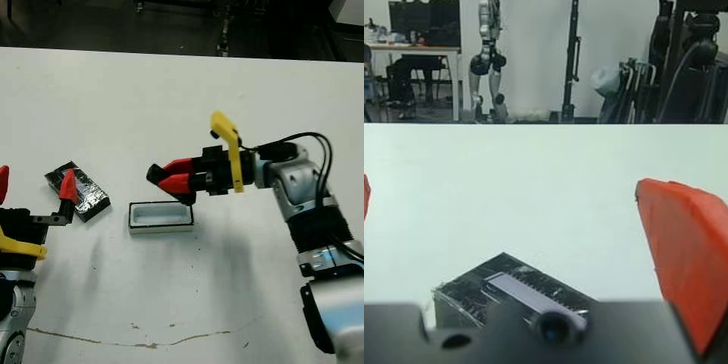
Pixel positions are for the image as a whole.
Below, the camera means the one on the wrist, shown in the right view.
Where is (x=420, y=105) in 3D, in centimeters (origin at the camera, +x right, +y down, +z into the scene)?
(-134.9, -82.5, 401.9)

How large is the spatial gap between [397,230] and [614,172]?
27.3 cm

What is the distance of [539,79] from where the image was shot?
3165mm

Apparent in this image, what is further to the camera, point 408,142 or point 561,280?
point 408,142

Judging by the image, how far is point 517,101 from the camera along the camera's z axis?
10.618 ft

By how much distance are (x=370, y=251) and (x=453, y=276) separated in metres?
0.081

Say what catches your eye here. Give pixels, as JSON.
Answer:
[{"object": "lid", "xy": [504, 286]}]

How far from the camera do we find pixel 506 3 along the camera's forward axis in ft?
9.784

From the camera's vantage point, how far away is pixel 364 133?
660 millimetres

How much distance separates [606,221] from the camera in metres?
0.351

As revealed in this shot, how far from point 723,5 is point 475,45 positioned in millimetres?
1884

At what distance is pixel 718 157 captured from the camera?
0.543 m

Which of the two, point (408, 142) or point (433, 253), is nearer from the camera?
point (433, 253)

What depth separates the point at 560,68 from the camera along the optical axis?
3116 mm

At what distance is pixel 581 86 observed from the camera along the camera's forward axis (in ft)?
10.532

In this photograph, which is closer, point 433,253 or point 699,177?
point 433,253

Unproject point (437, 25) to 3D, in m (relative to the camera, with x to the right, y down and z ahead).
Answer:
(-1.008, -1.439, 3.564)

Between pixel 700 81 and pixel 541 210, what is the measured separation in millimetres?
1915
